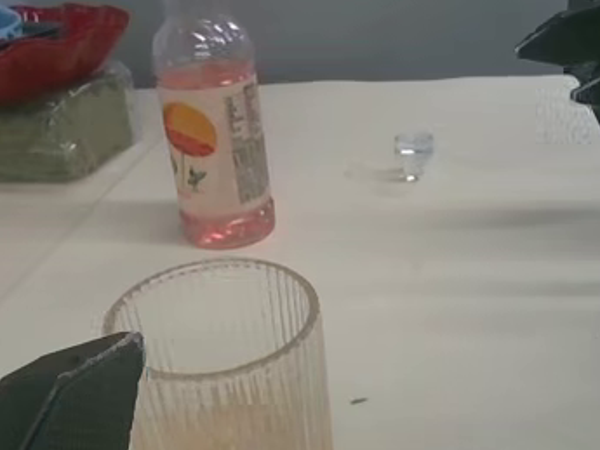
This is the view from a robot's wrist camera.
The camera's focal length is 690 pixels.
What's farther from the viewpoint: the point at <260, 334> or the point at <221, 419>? The point at <260, 334>
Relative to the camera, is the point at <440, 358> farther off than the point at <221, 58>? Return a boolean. False
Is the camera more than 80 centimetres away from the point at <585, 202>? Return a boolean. False
